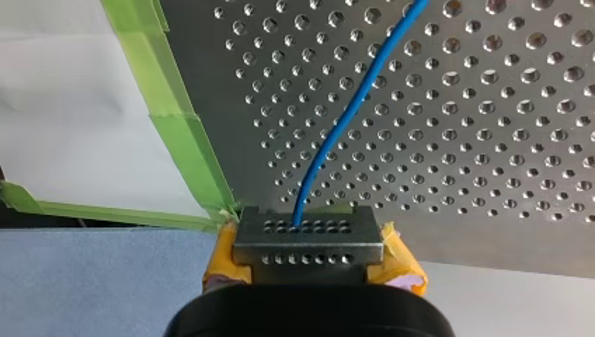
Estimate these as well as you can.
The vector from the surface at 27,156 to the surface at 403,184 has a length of 38 cm.
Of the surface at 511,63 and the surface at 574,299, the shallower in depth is the surface at 511,63.
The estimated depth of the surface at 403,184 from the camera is 31 cm.
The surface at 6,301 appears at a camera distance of 57 cm.
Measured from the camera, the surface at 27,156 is 44 cm away.
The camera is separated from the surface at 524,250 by 33 cm.
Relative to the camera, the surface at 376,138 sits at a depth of 29 cm.
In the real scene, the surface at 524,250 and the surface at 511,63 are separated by 16 cm, point to point.
